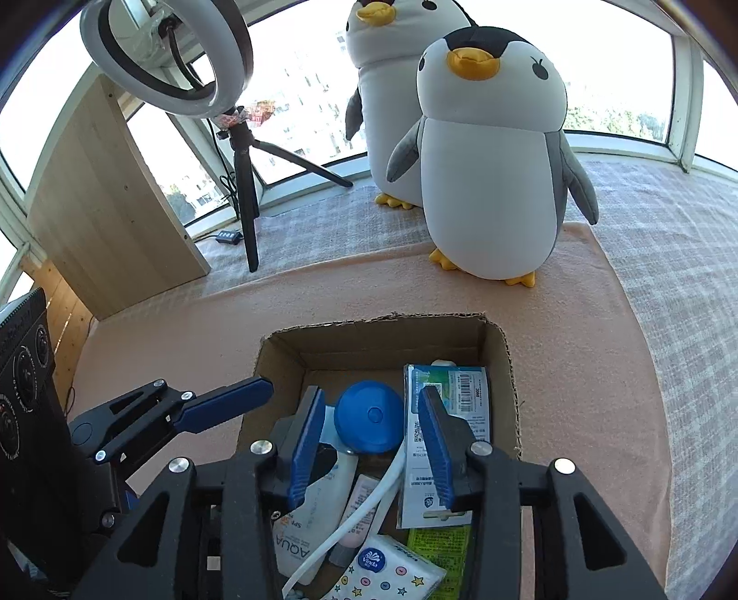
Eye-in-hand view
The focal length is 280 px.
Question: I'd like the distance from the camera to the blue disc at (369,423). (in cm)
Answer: About 17.3 cm.

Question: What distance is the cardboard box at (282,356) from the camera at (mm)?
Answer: About 220 mm.

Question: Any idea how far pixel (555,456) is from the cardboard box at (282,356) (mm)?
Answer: My estimate is 224 mm.

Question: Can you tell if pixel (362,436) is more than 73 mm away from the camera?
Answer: yes

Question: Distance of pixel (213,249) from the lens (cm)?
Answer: Depth: 44.7 cm.

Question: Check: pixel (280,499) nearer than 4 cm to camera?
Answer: no

